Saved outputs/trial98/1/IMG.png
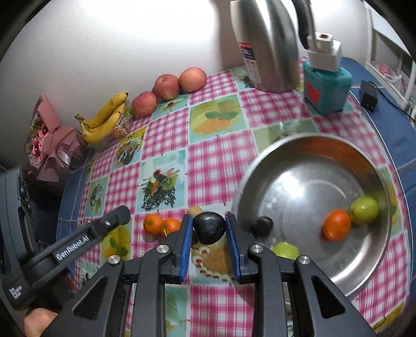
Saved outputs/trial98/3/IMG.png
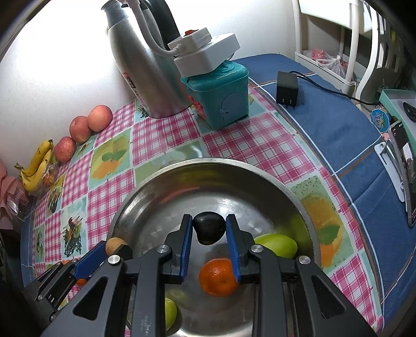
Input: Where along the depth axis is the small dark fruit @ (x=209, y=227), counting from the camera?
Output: Around 11.4cm.
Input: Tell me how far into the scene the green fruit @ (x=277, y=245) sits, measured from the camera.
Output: Around 12.0cm.
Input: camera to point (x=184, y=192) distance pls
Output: Around 19.4cm.
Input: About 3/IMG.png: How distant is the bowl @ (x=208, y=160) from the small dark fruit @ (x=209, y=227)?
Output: Around 8.3cm.
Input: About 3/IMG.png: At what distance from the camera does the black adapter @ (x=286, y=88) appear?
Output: Around 20.4cm.
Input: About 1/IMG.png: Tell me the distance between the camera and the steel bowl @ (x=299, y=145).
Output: Around 19.8cm.
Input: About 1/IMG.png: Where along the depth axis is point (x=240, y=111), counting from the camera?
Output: Around 29.3cm.
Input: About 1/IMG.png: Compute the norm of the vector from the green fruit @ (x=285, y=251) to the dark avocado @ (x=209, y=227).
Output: Around 10.1cm.
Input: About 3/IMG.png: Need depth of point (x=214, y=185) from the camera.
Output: Around 18.5cm.
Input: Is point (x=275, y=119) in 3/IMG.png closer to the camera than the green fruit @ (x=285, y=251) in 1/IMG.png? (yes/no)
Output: No.
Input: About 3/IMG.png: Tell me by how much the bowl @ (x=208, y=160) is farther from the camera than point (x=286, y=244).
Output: Around 5.6cm.
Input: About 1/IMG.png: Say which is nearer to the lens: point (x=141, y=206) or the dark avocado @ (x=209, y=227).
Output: The dark avocado @ (x=209, y=227).
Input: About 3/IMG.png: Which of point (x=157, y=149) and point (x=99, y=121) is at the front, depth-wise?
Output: Point (x=157, y=149).
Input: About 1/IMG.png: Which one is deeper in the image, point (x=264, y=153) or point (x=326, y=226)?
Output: Point (x=264, y=153).
